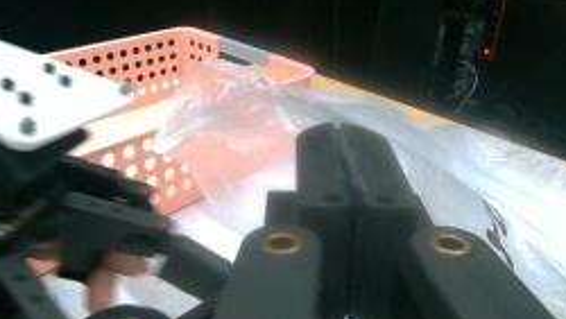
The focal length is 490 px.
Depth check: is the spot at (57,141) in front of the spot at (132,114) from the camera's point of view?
Yes.
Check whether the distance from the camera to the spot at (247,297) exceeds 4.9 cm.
Yes.
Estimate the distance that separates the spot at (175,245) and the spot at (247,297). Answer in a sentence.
My estimate is 17.3 cm.
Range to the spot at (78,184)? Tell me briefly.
Around 22.1 cm.
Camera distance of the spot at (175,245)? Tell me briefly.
Estimated at 22.7 cm.
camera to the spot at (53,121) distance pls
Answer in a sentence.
It's 15.7 cm away.
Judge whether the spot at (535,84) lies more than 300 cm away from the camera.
No.
